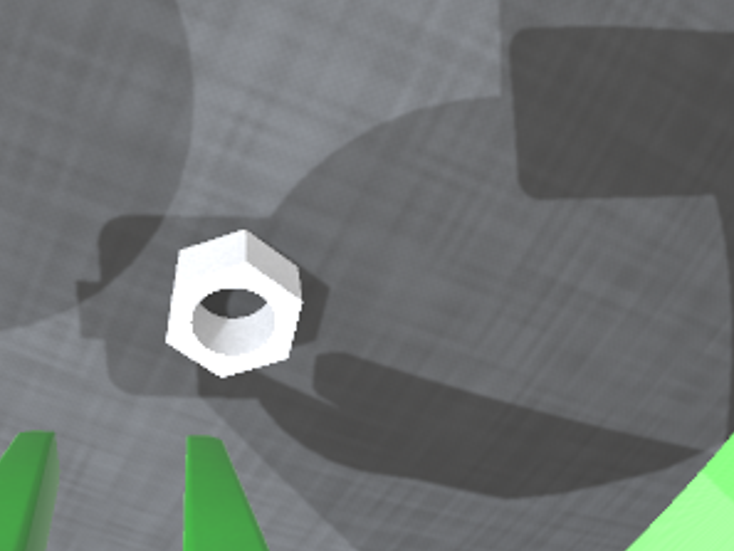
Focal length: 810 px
Question: How far off is the nut near (245, 332) from whoever took this picture? (Unit: m) Roughly is fine. Number only.
Answer: 0.13

Question: What's the camera depth reading for pixel (248, 431)? (Unit: m) Roughly is fine. Number only.
Answer: 0.15

Question: Okay, pixel (87, 179) versus pixel (248, 379): which one's closer to the camera?
Answer: pixel (87, 179)

